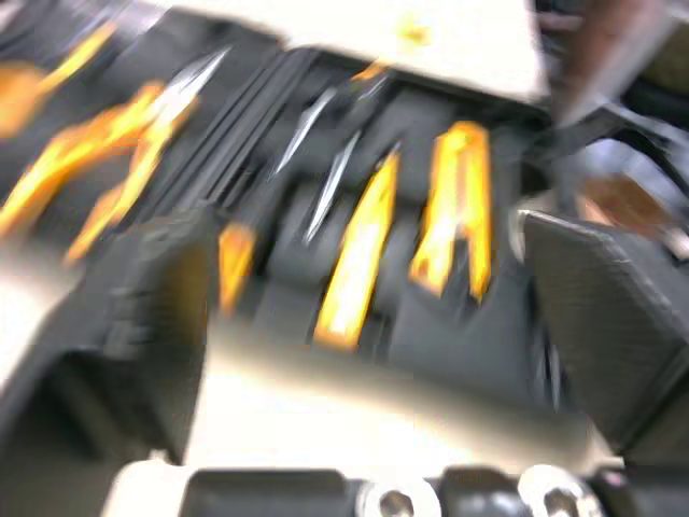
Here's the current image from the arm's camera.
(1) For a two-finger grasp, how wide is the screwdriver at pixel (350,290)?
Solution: It's about 2.0 centimeters across.
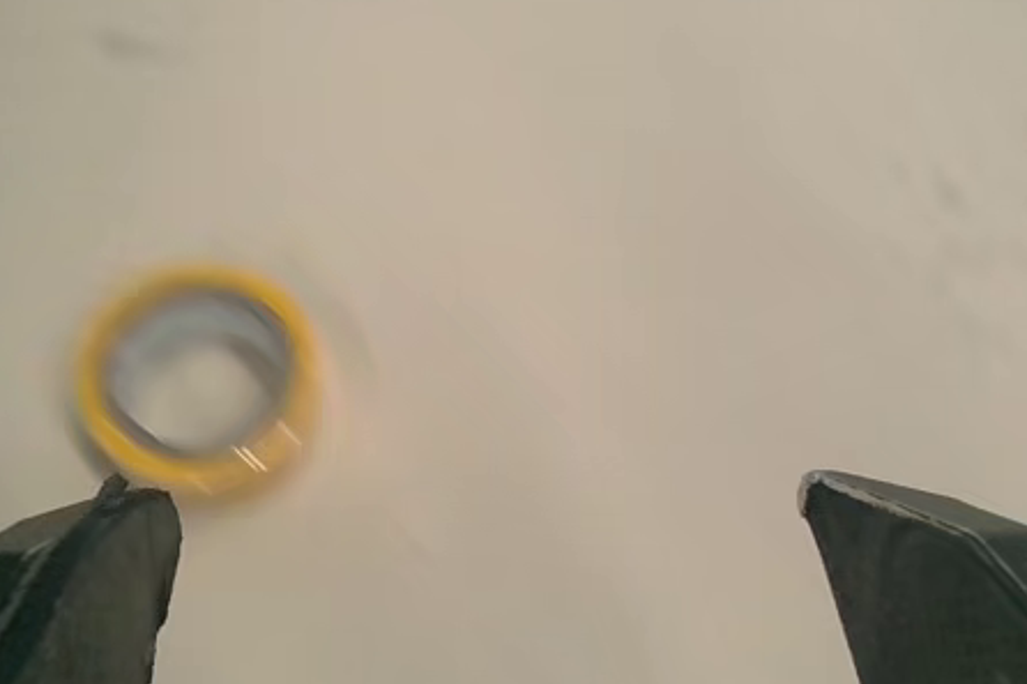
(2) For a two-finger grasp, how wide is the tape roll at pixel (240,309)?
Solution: It's about 4.7 centimeters across.
